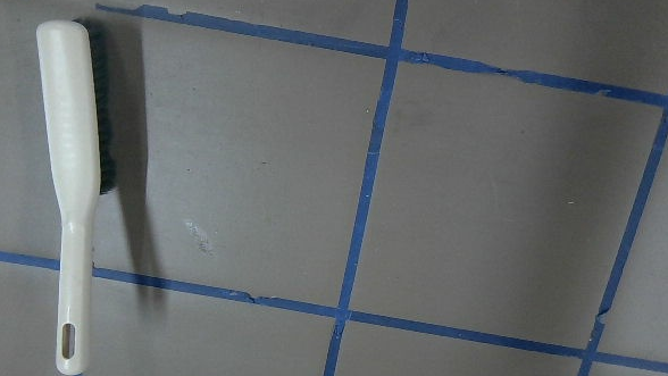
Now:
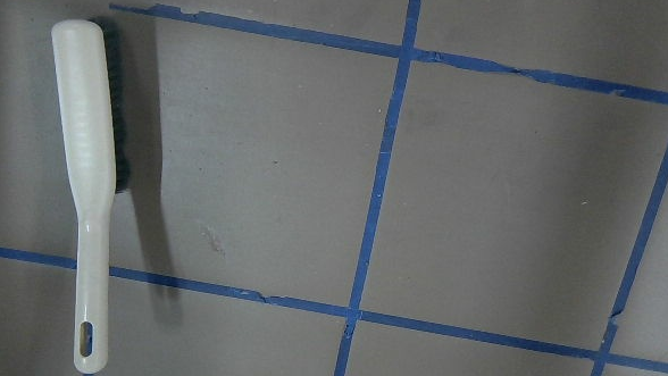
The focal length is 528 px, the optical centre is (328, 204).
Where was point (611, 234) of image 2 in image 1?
[598, 233]
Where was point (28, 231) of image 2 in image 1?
[14, 232]
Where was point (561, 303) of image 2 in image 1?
[549, 303]
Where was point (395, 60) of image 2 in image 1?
[383, 61]
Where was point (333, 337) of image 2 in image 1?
[322, 338]
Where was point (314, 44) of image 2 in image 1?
[301, 45]
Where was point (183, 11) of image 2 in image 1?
[170, 12]
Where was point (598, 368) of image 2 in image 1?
[585, 367]
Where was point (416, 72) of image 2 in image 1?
[403, 72]
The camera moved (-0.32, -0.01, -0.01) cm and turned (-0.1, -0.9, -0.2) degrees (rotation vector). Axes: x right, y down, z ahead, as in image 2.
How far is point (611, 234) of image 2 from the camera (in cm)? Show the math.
Match in image 1: (598, 233)
Lens distortion: small
With the camera's turn undone = (598, 233) rotated by (0.1, 0.9, 0.2) degrees = (608, 233)
Parallax in x = 608 − 611 = -3 px, too small to triangulate
Depth ≈ 47.0 cm
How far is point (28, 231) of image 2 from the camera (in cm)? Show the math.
Match in image 1: (14, 232)
Lens distortion: small
With the camera's turn undone = (14, 232) rotated by (0.1, 0.9, 0.2) degrees = (25, 230)
Parallax in x = 25 − 28 = -3 px, too small to triangulate
Depth ≈ 49.5 cm
